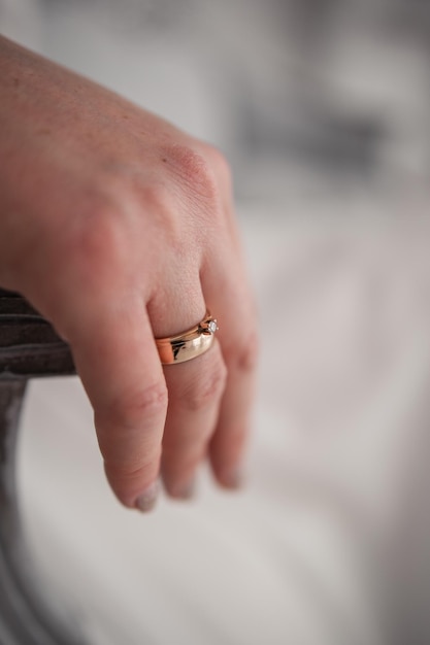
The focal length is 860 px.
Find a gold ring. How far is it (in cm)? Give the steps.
Pixel: (188, 342)
Edges: (160, 359), (217, 325)
Span in pixels = sqrt((217 - 160)^2 + (359 - 325)^2) = 66 px
True span ≈ 2.0 cm
Depth = focal length * true span / span in pixels = 860 * 2.0 / 66 = 26.1 cm
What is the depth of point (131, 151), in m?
0.258
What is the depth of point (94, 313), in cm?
22.7
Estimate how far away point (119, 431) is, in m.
0.247
